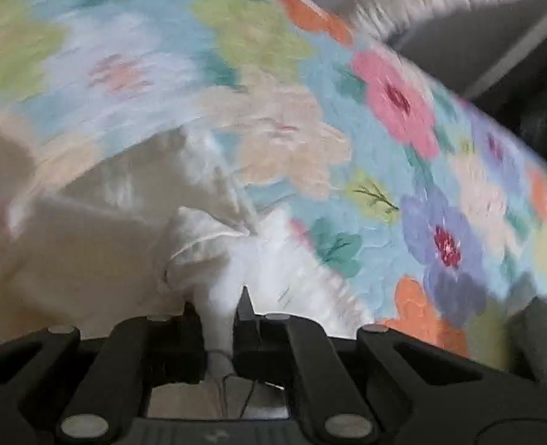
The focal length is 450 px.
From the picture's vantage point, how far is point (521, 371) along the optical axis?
1.382 ft

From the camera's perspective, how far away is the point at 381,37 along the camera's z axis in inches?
29.01

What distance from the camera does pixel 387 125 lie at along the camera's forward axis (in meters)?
0.472

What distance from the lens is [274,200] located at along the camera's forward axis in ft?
1.077

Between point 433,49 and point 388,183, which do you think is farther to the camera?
point 433,49

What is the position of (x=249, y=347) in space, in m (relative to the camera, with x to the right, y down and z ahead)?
(-0.005, 0.029, 0.101)

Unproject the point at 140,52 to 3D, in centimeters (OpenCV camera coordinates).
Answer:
(-10.2, -13.4, 32.6)

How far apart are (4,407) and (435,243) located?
0.414m

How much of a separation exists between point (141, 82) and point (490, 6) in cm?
111.0

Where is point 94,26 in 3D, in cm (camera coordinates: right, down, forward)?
(-13.9, -15.5, 31.2)

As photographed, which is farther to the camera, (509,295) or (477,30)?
(477,30)

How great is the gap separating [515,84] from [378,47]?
63.6 cm

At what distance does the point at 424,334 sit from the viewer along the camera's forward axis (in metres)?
0.351

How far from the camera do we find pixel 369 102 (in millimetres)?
476

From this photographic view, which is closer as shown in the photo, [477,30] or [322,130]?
[322,130]

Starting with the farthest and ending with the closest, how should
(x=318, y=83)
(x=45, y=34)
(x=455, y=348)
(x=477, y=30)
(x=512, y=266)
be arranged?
(x=477, y=30) > (x=512, y=266) > (x=318, y=83) > (x=455, y=348) > (x=45, y=34)

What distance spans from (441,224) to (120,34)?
353 millimetres

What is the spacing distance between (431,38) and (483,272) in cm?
94.6

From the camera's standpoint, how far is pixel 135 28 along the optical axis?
33.7 centimetres

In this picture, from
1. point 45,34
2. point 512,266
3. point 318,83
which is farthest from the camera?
point 512,266

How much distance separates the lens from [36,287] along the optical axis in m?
0.191

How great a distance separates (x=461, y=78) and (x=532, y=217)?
66.6 centimetres

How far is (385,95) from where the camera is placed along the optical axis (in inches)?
19.94
